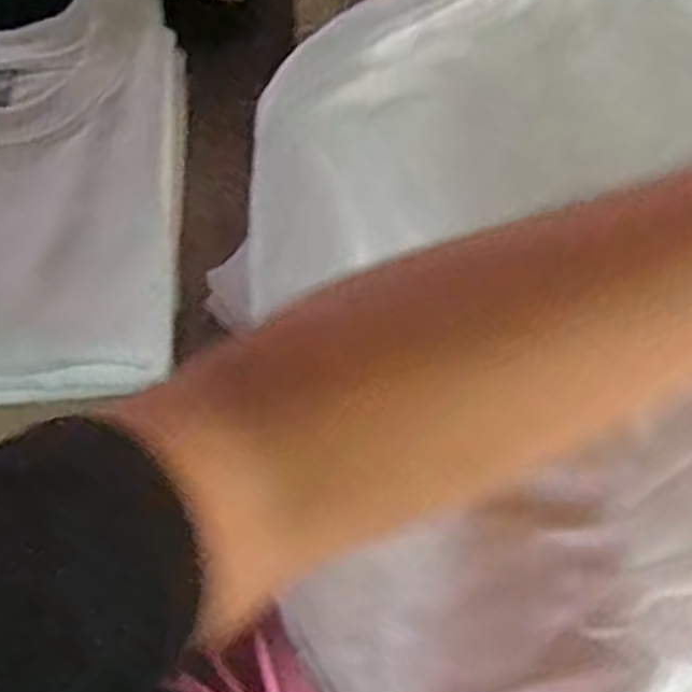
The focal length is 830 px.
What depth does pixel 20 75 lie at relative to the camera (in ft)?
1.644

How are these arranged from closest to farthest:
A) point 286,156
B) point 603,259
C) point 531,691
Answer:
point 603,259 → point 531,691 → point 286,156

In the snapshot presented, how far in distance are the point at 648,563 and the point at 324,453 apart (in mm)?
220

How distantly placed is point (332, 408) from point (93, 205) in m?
0.274

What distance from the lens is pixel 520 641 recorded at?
1.208 feet

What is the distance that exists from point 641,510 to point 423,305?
21.8 cm

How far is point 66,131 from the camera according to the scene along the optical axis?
488 millimetres

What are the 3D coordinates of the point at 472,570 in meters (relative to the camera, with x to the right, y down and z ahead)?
(0.058, 0.103, 0.378)

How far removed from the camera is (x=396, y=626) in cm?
36.4

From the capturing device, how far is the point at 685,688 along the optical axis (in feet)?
1.185

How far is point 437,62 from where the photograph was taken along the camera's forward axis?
46.8 centimetres

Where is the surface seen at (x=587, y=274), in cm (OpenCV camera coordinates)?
(6.6, -1.9, 23.1)

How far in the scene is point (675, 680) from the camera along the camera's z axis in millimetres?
362

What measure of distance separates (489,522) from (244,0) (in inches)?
15.36

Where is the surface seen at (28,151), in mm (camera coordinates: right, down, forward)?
(-180, -110, 475)

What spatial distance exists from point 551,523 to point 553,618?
0.043 m

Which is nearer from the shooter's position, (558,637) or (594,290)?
(594,290)

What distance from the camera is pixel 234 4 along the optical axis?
22.37 inches

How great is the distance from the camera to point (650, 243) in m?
0.227

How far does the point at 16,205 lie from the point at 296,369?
0.953 feet

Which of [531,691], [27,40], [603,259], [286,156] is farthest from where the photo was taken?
[27,40]

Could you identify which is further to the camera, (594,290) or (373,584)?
(373,584)

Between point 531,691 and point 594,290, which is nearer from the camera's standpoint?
point 594,290
